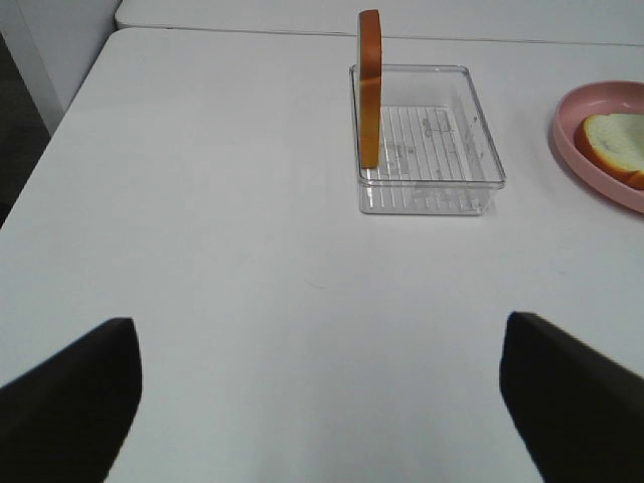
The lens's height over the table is 36 cm.
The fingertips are 24 cm off the table.
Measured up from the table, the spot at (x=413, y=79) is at 3 cm.
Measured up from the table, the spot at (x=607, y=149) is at 3 cm.
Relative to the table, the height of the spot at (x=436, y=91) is 2 cm.
